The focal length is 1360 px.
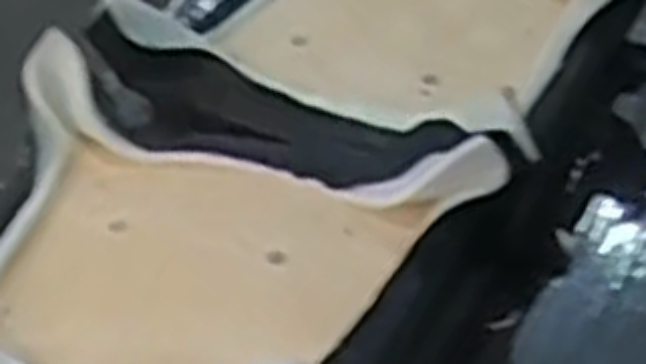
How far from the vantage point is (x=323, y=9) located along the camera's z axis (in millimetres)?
1574

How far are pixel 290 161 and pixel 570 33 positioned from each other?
0.382m

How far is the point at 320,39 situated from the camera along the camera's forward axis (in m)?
1.578

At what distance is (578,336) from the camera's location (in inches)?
52.36

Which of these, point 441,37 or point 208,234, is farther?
point 441,37

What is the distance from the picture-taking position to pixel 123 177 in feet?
4.606

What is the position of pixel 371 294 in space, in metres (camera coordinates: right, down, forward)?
(0.045, 0.106, 1.277)

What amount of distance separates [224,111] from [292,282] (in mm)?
263

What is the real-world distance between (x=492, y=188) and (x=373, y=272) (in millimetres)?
139

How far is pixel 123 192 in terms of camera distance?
4.568ft

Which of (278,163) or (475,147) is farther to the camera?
(278,163)

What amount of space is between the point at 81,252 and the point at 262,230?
193 millimetres

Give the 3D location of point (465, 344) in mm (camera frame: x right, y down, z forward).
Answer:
(140, 160, 1331)

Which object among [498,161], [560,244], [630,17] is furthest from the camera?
[630,17]

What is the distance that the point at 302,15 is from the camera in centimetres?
158.4

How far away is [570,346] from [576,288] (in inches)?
3.26

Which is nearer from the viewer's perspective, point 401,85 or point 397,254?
point 397,254

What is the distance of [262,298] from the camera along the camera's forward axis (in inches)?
51.16

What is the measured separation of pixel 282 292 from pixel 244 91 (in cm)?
28.5

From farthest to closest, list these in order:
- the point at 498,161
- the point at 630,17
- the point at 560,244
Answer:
the point at 630,17 > the point at 560,244 > the point at 498,161

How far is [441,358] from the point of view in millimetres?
1306

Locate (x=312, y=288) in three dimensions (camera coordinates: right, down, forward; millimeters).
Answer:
(-10, 102, 1293)

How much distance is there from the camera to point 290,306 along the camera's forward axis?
1.291 m
